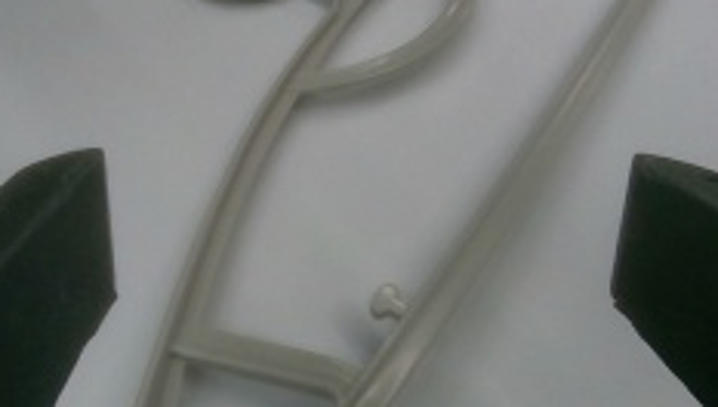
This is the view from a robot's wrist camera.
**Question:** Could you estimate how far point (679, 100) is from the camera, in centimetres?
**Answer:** 26.0

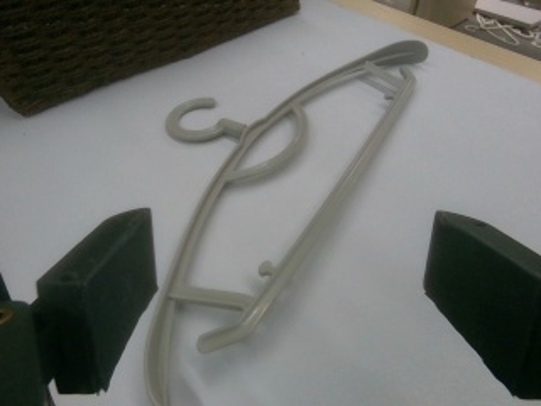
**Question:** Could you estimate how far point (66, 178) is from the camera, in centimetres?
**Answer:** 29.7

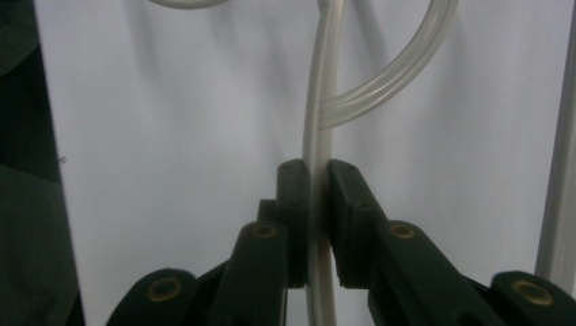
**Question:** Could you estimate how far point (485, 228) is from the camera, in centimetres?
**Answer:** 15.2

